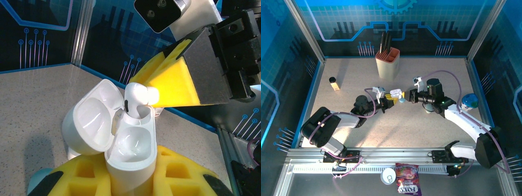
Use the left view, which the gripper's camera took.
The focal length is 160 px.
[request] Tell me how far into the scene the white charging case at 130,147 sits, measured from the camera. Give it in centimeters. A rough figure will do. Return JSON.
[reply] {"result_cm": 7}
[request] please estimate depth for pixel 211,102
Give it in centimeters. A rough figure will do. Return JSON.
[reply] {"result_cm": 11}
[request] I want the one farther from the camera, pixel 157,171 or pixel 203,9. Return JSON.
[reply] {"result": "pixel 203,9"}
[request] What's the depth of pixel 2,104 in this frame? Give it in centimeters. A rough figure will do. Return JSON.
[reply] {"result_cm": 37}
